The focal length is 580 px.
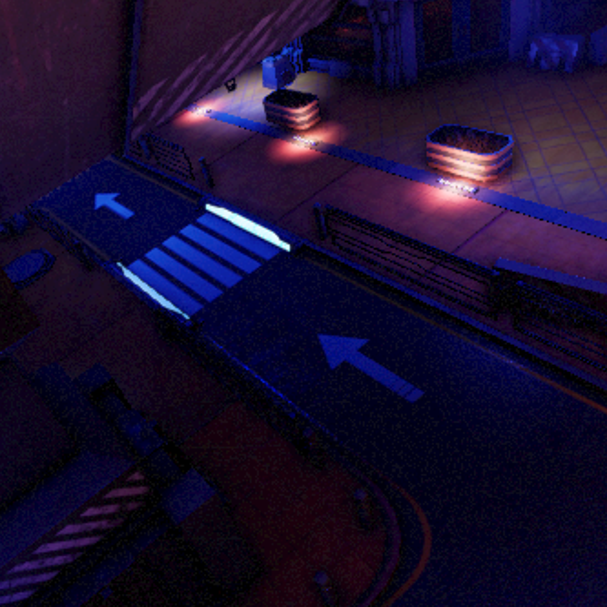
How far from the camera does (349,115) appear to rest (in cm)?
2148

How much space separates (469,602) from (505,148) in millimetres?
11339

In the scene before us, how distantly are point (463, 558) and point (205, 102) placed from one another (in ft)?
70.0

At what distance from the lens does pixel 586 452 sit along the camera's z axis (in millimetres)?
10802

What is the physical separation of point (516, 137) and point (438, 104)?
3412 millimetres

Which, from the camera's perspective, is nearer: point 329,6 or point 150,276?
point 329,6

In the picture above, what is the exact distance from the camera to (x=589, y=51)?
20101 mm

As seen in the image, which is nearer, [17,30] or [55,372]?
[17,30]

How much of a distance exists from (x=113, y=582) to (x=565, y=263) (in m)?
11.5

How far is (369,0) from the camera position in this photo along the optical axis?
19.9 meters

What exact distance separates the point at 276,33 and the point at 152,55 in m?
1.82

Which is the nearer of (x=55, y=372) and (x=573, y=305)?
(x=55, y=372)

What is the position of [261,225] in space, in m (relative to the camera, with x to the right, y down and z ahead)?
(-1.38, -2.27, 17.64)

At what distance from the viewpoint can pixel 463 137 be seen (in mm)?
16983

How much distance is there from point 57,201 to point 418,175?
13.8 metres

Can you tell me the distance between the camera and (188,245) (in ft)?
59.3

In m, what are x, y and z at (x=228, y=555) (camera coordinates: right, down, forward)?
(-1.20, 3.99, 8.86)

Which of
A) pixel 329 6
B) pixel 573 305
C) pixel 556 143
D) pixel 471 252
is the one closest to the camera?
pixel 329 6

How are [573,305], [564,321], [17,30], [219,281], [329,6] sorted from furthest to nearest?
[219,281], [564,321], [573,305], [329,6], [17,30]

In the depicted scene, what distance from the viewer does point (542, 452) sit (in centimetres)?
1093

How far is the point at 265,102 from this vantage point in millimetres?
21954

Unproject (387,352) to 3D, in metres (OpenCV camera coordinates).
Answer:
(1.72, 1.14, 13.29)

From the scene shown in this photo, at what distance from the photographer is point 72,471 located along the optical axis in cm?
712
